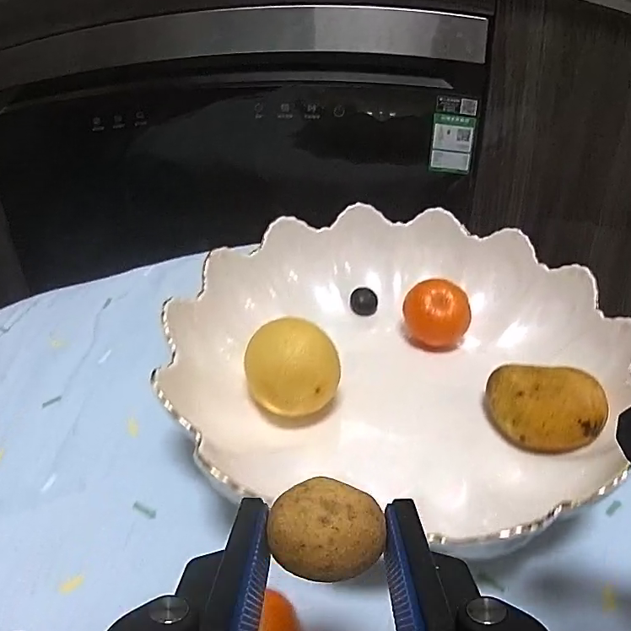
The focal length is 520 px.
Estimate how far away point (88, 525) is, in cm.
25.7
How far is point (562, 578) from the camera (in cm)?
23.5
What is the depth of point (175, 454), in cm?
29.9
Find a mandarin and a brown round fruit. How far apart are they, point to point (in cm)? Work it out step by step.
Mandarin: at (436, 313), depth ≈ 33.8 cm
Brown round fruit: at (326, 528), depth ≈ 10.8 cm
Offset in the image plane ≈ 10.6 cm
Depth offset = 33.8 - 10.8 = 23.0 cm
Straight-line distance = √(offset in the image plane² + depth offset²) = √(10.6² + 23.0²) = 25.3 cm
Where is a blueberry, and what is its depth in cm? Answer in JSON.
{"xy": [363, 300], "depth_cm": 38.1}
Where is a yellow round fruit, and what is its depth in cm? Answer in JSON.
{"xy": [293, 366], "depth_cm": 27.9}
